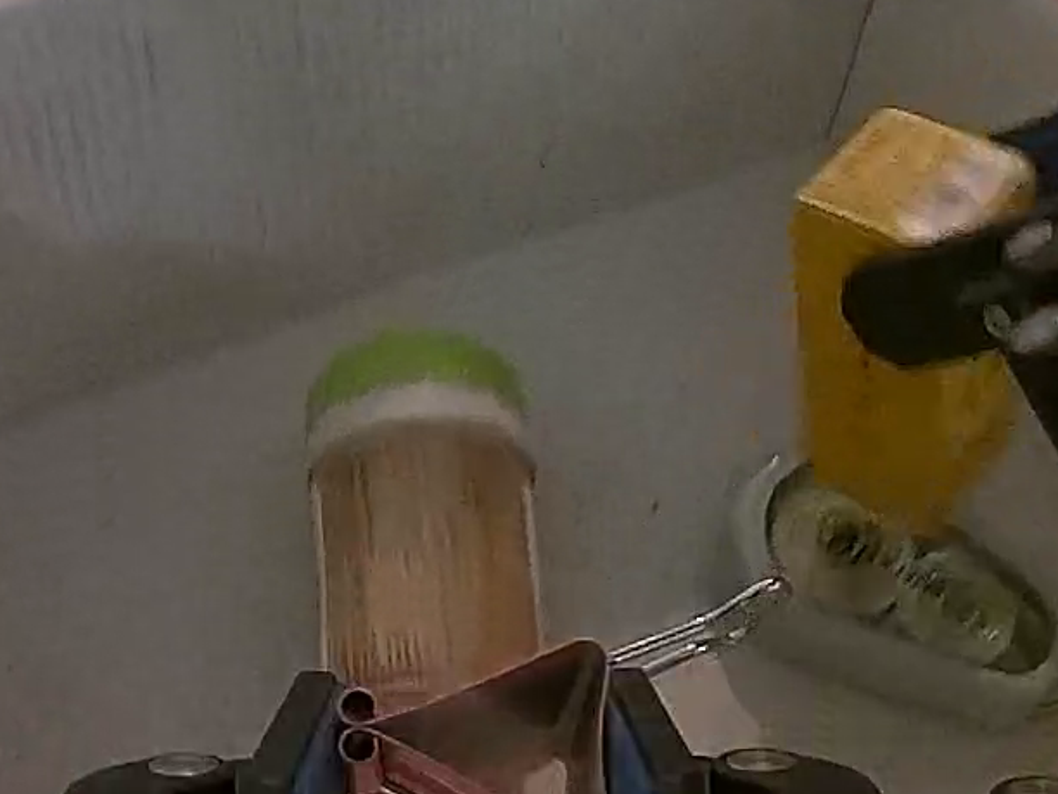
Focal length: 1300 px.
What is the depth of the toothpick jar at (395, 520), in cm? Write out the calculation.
Actual span ≈ 4.2 cm
Edges: (313, 527), (535, 509)
Apparent span = √((535 − 313)² + (527 − 509)²) = 223 px
Distance from the camera = focal length × actual span ÷ apparent span = 1300 × 4.2 ÷ 223 = 24.5 cm
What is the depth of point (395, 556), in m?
0.235
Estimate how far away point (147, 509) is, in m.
0.280
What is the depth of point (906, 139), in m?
0.197
